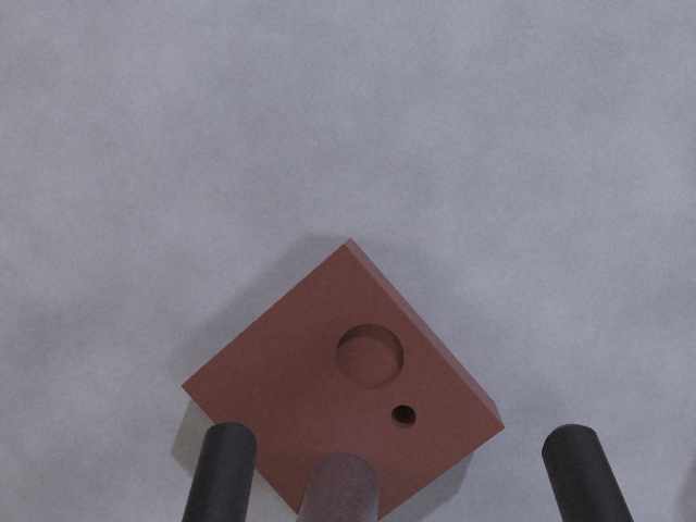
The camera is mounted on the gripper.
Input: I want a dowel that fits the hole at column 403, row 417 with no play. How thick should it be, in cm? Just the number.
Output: 0.9
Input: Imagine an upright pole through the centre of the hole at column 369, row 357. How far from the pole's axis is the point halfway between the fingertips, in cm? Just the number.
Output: 1.3
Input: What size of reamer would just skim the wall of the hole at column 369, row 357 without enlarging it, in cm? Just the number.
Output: 2.5
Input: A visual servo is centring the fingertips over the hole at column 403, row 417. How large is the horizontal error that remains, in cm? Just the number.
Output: 2.8
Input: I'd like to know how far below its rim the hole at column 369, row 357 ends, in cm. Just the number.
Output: 0.4
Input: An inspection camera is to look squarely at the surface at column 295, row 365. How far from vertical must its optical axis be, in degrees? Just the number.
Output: 0
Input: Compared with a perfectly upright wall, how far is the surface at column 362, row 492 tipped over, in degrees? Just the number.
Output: 0
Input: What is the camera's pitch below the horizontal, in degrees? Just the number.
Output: 80
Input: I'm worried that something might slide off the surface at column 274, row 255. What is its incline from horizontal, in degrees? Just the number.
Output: 0
